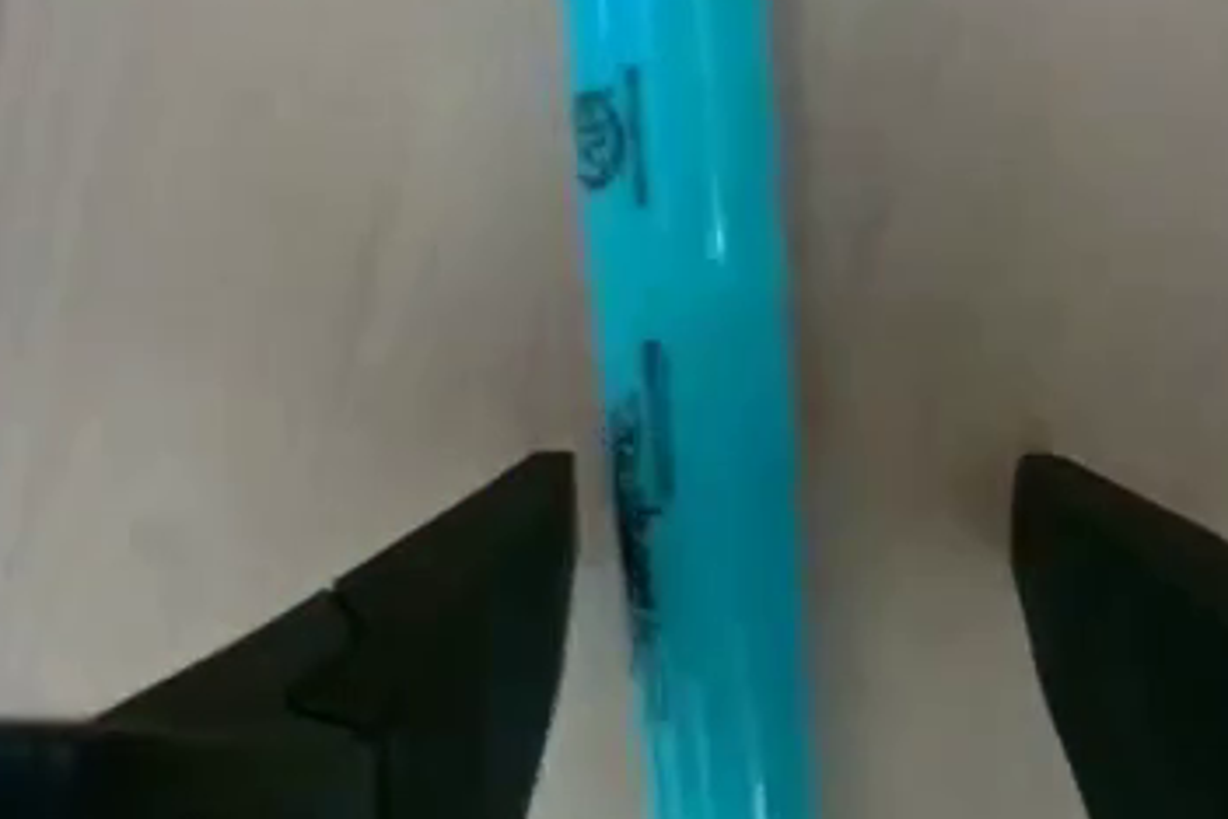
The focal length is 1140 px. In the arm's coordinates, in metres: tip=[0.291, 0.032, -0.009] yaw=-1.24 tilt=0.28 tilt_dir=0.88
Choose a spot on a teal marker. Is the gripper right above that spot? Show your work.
Teal marker: at (680, 337)
Spot straight below the gripper: (775, 509)
Offset right in the image ≈ -0.008 m
Offset up in the image ≈ 0.017 m
Image right, in the arm's axes = (cos(yaw), sin(yaw)) = (cos(-1.24), sin(-1.24)) = (0.325, -0.946)
Image up, in the arm's axes = (-sin(yaw), cos(yaw)) = (0.946, 0.325)
Move = offset right × image right + offset up × image up = -0.008 × (0.325, -0.946) + 0.017 × (0.946, 0.325) = (0.013, 0.013) m
Goal = tip + move = (0.291, 0.032) + (0.013, 0.013) = (0.304, 0.045) m
Distance to move = √(0.013² + 0.013²) = 0.018 m
Lined up (within 0.02 m)? 0.018 < 0.02, so yes
